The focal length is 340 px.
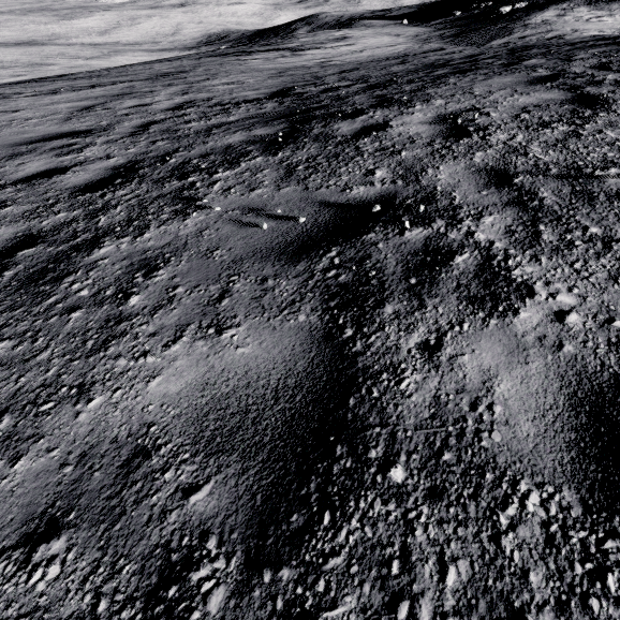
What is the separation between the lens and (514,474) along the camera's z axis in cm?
119

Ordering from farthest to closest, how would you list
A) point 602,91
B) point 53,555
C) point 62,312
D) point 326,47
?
1. point 326,47
2. point 602,91
3. point 62,312
4. point 53,555

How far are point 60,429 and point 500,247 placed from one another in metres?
2.57

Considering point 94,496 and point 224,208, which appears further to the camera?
point 224,208

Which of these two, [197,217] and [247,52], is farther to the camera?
[247,52]

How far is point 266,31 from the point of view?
252ft

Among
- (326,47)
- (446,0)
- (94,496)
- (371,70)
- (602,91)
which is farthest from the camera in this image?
(446,0)

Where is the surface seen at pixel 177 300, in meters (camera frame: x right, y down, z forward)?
(-0.81, -0.06, 2.14)

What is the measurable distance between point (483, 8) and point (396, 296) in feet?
125

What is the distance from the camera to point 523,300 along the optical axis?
70.5 inches

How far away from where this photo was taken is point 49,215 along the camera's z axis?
340 cm

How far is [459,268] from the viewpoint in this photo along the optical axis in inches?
80.6

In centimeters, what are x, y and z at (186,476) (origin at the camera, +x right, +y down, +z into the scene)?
(-47, 63, 133)

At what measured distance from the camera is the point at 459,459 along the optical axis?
125 centimetres

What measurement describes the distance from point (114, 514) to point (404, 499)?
1027 mm

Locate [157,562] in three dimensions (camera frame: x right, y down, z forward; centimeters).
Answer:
(-49, 81, 114)

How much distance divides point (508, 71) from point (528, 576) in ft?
28.1

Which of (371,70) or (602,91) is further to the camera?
(371,70)

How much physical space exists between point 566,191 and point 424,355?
2101 millimetres

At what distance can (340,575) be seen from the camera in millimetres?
1056

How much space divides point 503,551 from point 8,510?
1.72 meters

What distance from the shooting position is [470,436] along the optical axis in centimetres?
131

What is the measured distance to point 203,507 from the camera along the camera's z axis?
4.08 ft
